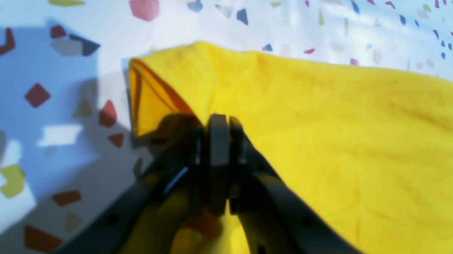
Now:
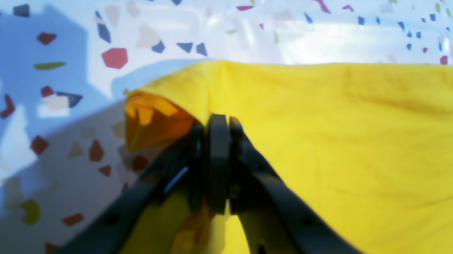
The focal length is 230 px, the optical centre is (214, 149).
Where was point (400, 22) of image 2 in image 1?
[435, 31]
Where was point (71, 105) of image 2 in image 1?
[85, 53]
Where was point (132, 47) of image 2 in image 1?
[165, 0]
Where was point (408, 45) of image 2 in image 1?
[442, 54]
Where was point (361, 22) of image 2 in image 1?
[403, 21]
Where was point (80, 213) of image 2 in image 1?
[78, 190]
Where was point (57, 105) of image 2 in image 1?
[68, 50]
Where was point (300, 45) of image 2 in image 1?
[343, 33]
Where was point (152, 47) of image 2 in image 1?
[188, 4]
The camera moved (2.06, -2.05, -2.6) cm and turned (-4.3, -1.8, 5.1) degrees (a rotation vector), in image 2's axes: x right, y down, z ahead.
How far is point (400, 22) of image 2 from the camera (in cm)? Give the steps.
Same point in image 1: (435, 31)
Lens distortion: too large to triangulate
Depth by eye: about 21.4 cm
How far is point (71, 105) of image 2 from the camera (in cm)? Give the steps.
Same point in image 1: (85, 53)
Lens distortion: small
Without the rotation = (85, 53) rotated by (4.3, 1.8, -5.1) degrees = (81, 46)
Disparity in y = 46 - 105 = -59 px
Pixels from centre = 46 - 149 = -103 px
Depth = (focal length * move down - pixels from centre * move ahead) / disparity = (230 * (-2.05) - (-103) * (-2.6)) / (-59) = (-471.5 - 267.8) / (-59) = -739.3 / (-59) = 12.5 cm
